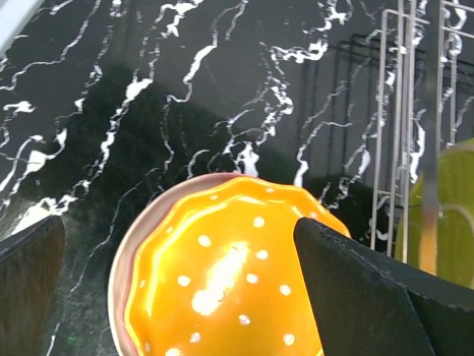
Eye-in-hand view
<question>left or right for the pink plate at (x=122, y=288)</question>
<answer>left</answer>
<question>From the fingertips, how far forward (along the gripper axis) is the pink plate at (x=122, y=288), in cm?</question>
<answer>5.8 cm</answer>
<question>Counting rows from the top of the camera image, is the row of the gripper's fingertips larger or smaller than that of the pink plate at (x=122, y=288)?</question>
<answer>smaller</answer>
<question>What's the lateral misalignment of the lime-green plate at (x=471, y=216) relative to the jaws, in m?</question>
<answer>0.197 m right</answer>
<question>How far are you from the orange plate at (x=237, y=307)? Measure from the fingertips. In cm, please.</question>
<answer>19.7 cm</answer>
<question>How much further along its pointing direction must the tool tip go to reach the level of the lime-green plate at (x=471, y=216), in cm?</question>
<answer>7.4 cm</answer>
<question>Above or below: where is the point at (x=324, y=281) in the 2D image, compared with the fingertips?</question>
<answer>below</answer>
